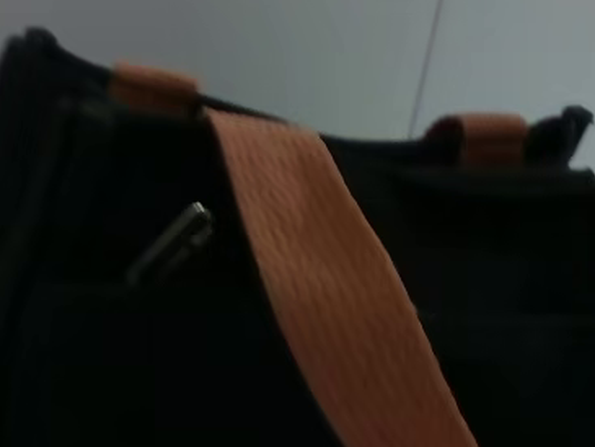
If I'm looking through this camera, how far away is the point at <233, 59>? No need to be exact. Tell me briefly. About 53 centimeters from the camera.
So how far away from us is the strap at <341, 317> in this picture? No need to be exact. Tell me briefly. It's roughly 21 centimeters from the lens.
how far is the point at <261, 271> from the strap at <341, 317> in real life
No need to be exact. Tell me briefly. Somewhere around 2 centimeters.
Work out how far the point at <261, 271> is from the camera's viewpoint. No need to be exact. Tell me briefly. Depth: 21 centimeters.
is the point at <235, 418> closer than 40 centimeters to the camera yep
How far away does the point at <361, 5> sit from the point where this was shot? No need to be exact. Tell me briefly. It's about 58 centimeters away.
Find the depth of the point at <256, 175>. No need to be exact. Tell me briefly. It's roughly 21 centimeters from the lens.
